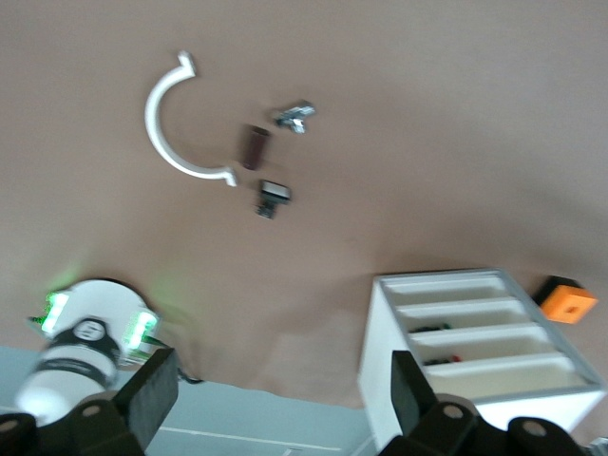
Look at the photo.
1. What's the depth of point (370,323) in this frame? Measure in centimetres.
79.8 cm
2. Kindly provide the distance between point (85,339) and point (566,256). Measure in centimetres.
95.1 cm
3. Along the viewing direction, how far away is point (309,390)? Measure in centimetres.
95.9 cm
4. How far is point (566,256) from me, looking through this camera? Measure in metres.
0.789 m
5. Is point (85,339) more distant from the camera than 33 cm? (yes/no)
yes
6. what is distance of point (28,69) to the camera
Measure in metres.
0.486 m
